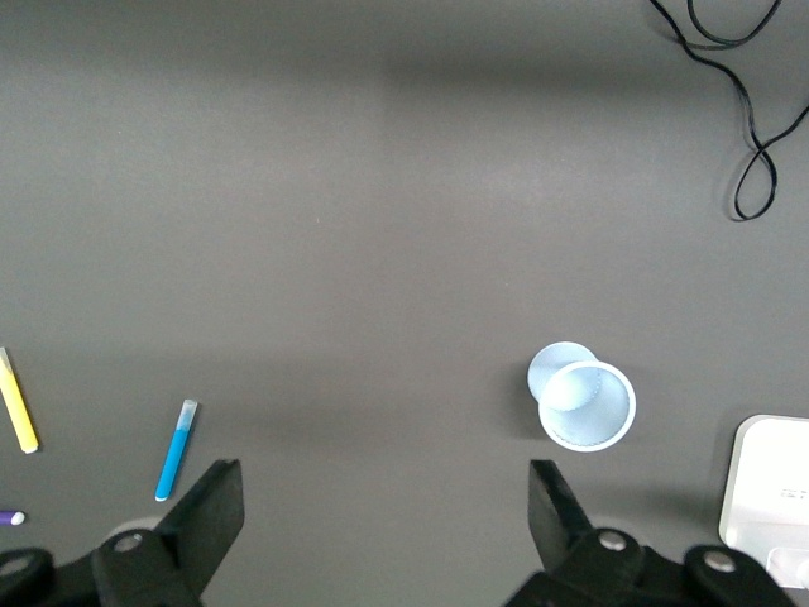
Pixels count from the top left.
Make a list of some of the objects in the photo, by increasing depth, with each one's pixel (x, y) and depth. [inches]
- blue marker: [176, 450], 22.9 in
- yellow marker: [9, 388], 22.9 in

